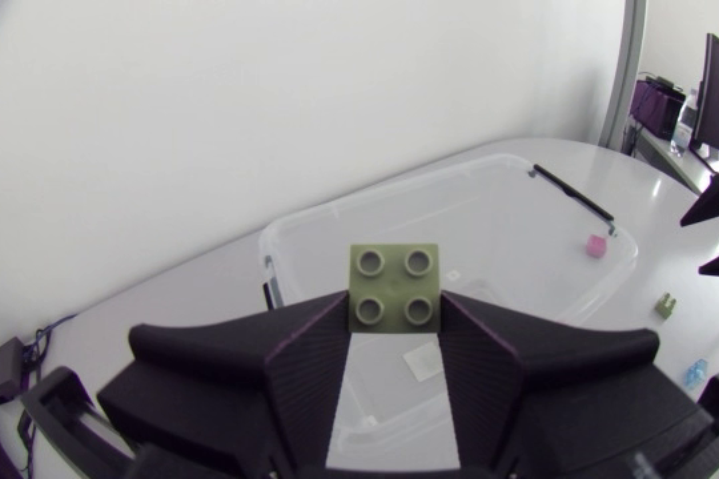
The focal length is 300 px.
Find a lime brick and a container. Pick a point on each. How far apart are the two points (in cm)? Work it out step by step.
Lime brick: at (394, 285), depth ~ 9.8 cm
Container: at (301, 232), depth ~ 24.5 cm
Gap in the image plane ~ 7.8 cm
Depth gap = 24.5 - 9.8 = 14.7 cm
Total distance = sqrt(gap in the image plane**2 + depth gap**2) = sqrt(7.8**2 + 14.7**2) = 16.6 cm
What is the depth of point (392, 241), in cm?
29.7
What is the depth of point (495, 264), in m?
0.38
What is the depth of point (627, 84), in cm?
63.4
